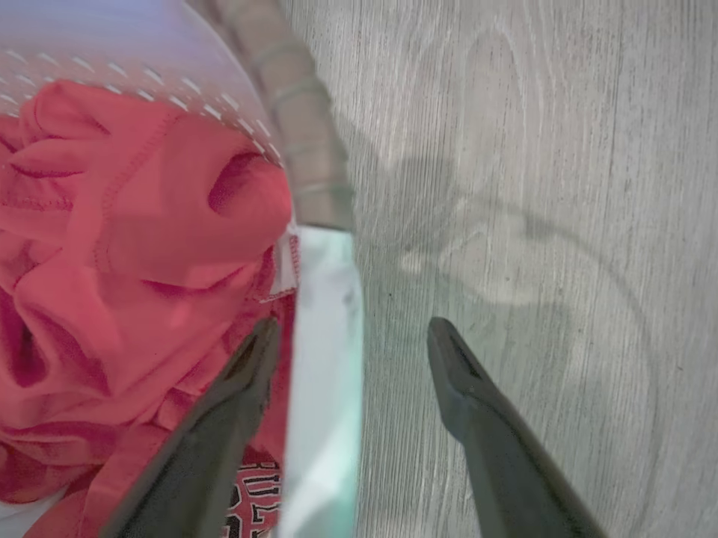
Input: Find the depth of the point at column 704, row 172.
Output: Approximately 20.6 centimeters
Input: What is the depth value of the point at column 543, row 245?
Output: Approximately 21.1 centimeters
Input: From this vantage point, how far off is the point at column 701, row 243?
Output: Approximately 20.7 centimeters
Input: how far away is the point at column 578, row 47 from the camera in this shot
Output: Approximately 20.6 centimeters
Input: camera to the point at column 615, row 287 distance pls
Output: Approximately 21.0 centimeters
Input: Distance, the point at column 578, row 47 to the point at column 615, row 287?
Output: Approximately 13.7 centimeters
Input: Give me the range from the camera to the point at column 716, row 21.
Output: Approximately 20.2 centimeters
